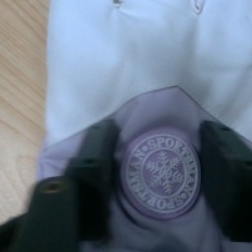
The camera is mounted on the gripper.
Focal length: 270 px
Question: What's the camera depth reading for the round badge at pixel (161, 172)? A rough figure will do.
Answer: From the lens, the round badge at pixel (161, 172) is about 9 cm away.

Question: Let me know the depth of the surface at (137, 230). A rough figure will do.
Answer: The range from the camera to the surface at (137, 230) is 9 cm.

Question: Given the surface at (226, 228) and the surface at (230, 19), return the one closer to the camera.
Answer: Comparing the surface at (226, 228) with the surface at (230, 19), the nearer to the camera is the surface at (226, 228).

